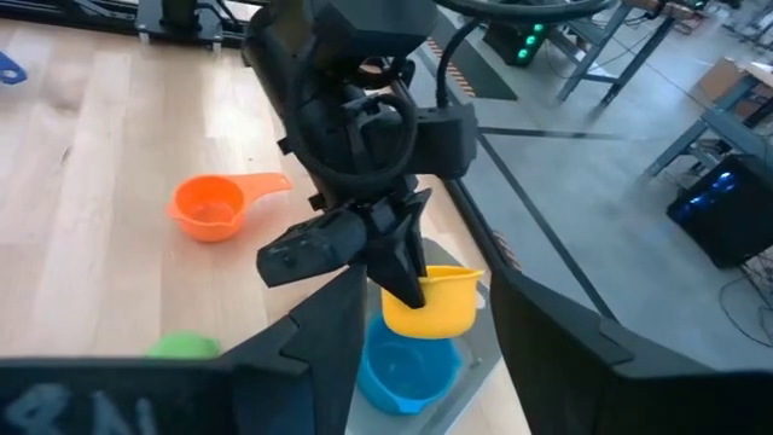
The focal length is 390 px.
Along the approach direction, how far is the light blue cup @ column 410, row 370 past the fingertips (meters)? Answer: 0.197
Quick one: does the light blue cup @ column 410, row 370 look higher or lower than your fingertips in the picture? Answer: lower
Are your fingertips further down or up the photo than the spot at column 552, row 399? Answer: up
